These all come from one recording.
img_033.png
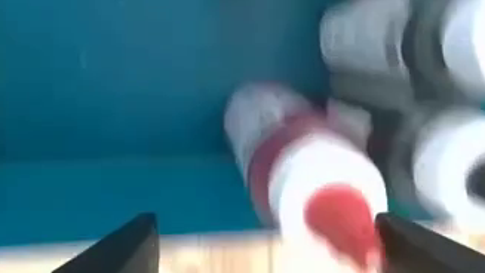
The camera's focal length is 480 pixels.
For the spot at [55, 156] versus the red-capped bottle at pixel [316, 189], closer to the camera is the red-capped bottle at pixel [316, 189].
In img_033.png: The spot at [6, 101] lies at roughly 19.3 cm from the camera.
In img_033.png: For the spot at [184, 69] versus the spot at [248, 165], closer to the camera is the spot at [248, 165].
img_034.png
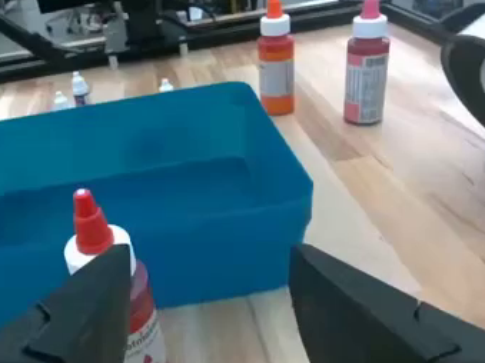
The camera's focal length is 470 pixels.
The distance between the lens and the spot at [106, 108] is 38.0 cm.
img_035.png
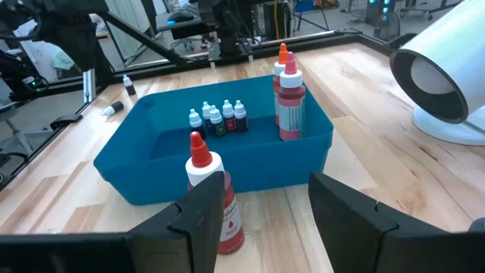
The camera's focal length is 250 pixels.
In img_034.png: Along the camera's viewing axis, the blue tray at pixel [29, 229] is 35.0 cm out.
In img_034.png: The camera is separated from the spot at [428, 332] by 7.0 cm.
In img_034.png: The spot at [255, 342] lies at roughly 25.9 cm from the camera.
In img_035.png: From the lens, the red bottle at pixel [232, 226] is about 20.8 cm away.
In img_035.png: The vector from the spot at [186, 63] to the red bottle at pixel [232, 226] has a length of 59.4 cm.
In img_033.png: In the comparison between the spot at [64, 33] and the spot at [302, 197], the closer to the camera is the spot at [302, 197].
